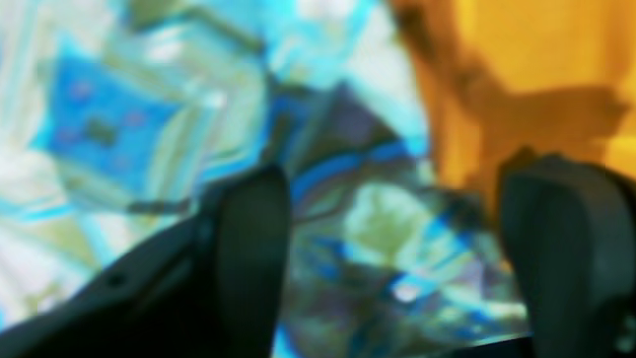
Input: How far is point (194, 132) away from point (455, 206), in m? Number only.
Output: 0.067
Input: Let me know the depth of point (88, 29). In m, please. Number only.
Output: 0.137
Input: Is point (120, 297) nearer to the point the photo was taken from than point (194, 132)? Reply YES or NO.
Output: YES.
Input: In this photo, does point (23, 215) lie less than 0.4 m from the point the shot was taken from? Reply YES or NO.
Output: YES.
